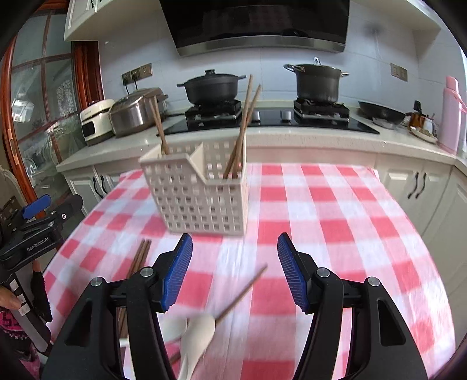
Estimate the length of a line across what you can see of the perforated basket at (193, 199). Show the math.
Actual size ≈ 15.4 cm
Edges: (191, 141), (196, 232)
Size in pixels = √((196 − 191)² + (232 − 141)²) = 91 px
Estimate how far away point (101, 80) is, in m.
0.897
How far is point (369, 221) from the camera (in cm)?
27.6
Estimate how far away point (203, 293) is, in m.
0.211
